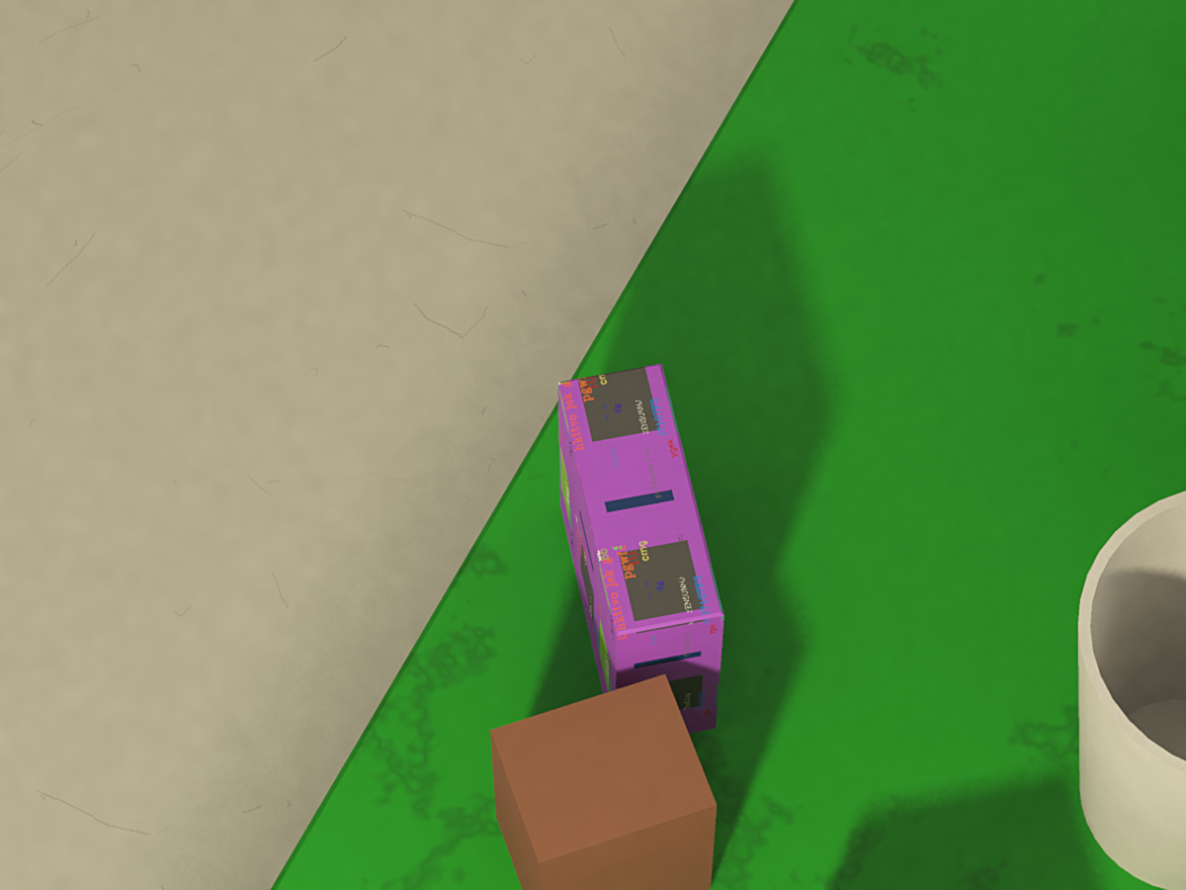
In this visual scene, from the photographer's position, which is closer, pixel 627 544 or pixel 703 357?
pixel 627 544

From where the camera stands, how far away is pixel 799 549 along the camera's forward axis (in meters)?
1.011

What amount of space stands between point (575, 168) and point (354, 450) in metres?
0.210

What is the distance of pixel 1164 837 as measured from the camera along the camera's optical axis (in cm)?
92.0

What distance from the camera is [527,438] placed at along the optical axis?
1855 millimetres

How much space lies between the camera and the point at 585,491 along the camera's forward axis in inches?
36.88

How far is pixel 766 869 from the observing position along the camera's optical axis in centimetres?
96.5

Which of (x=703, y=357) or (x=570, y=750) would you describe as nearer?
(x=570, y=750)

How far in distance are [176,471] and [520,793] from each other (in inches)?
37.74

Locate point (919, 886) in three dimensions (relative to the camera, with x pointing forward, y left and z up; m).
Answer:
(0.962, -0.089, -0.120)

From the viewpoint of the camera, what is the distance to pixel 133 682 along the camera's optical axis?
178.9cm

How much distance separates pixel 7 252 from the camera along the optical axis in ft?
6.267

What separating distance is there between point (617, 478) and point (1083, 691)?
13.6 cm

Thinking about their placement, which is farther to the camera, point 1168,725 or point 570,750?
point 1168,725

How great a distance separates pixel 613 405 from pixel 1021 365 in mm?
152

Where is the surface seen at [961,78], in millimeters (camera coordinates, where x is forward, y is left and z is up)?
(1088, -113, 113)

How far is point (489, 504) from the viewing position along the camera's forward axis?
1.837 m

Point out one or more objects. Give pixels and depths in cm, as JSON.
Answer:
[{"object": "box", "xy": [638, 539], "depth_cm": 93.0}]
